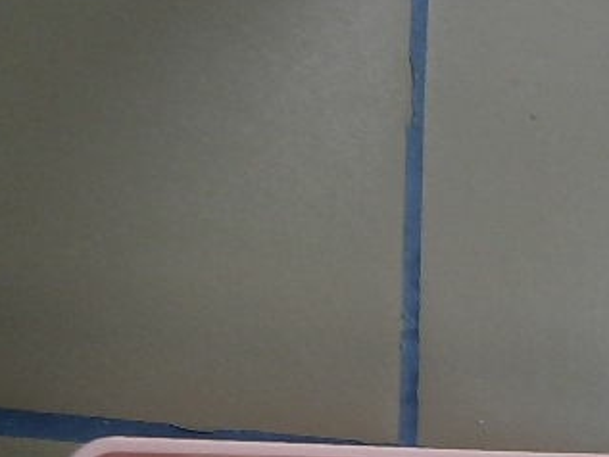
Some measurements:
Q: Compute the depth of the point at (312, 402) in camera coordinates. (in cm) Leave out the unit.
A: 39.5
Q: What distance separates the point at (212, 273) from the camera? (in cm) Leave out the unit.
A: 39.3
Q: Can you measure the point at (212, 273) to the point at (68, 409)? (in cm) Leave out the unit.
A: 8.1
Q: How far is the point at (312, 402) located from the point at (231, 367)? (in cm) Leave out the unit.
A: 4.0
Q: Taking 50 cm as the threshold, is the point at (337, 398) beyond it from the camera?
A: no
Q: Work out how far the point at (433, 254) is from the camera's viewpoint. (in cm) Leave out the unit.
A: 44.2
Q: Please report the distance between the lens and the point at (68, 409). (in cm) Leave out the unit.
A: 35.6
